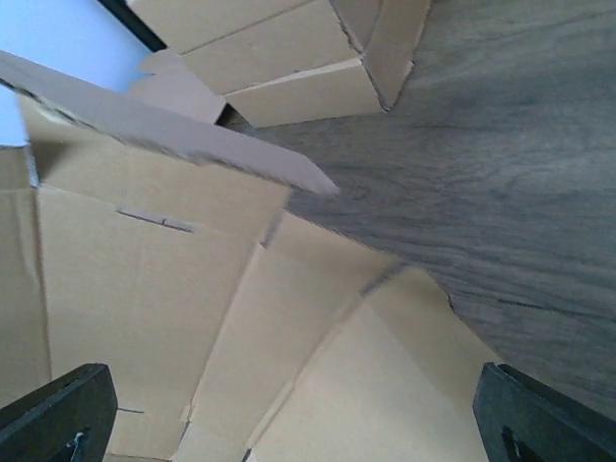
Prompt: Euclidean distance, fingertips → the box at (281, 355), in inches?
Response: 4.7 in

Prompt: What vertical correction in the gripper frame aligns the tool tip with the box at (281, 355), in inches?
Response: down: 2.8 in

